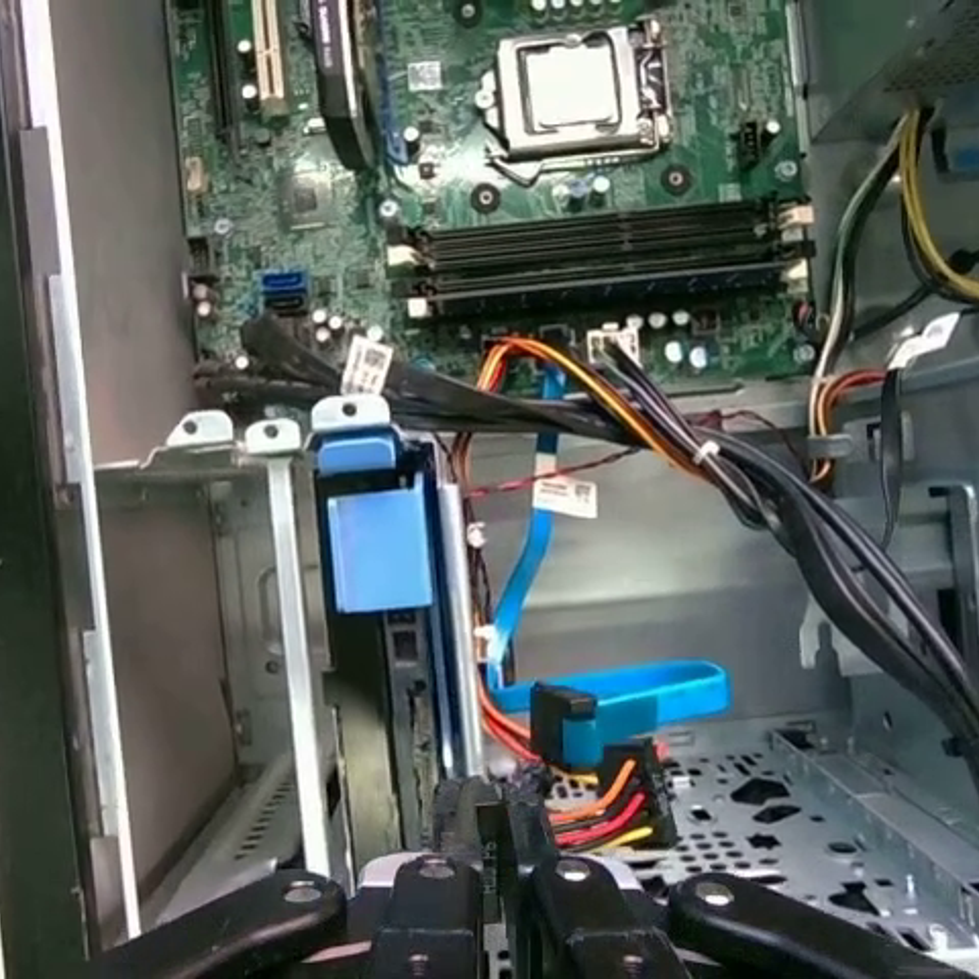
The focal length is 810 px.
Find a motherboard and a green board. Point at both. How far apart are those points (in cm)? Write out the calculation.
Motherboard: at (433, 178), depth ≈ 31.7 cm
Green board: at (270, 202), depth ≈ 31.9 cm
Difference in the image plane ≈ 6.5 cm
Depth difference = 31.9 - 31.7 = 0.2 cm
Total distance = √(difference in the image plane² + depth difference²) = √(6.5² + 0.2²) = 6.5 cm
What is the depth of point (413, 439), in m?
0.19
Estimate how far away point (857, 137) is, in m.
0.32
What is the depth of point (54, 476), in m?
0.17
